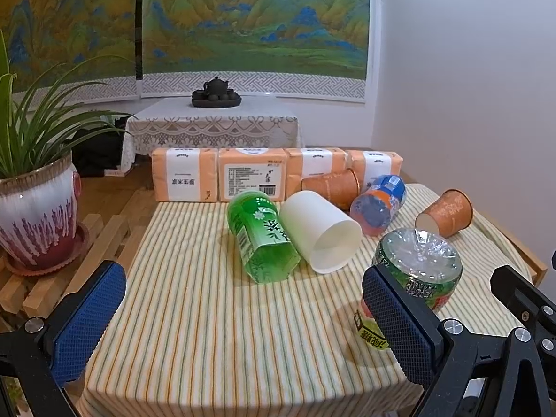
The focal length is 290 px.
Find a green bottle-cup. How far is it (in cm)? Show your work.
Location: (259, 233)
Opposite edges: (238, 248), (283, 226)
Apparent size = sqrt((283 - 238)**2 + (248 - 226)**2) = 50 px
Actual size ~ 5.7 cm
Depth = focal length * actual size / apparent size = 290 * 5.7 / 50 = 33.1 cm
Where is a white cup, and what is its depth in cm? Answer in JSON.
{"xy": [320, 231], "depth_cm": 30.6}
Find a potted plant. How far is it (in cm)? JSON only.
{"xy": [27, 205], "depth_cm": 26.5}
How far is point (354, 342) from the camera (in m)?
0.233
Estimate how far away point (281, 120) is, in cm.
113.8
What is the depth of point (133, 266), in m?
0.331
